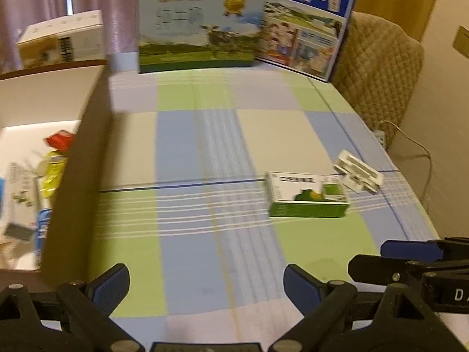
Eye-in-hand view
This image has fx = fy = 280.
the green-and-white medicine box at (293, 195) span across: 2.2 inches
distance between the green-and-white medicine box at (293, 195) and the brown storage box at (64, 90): 14.7 inches
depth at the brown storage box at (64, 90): 14.7 inches
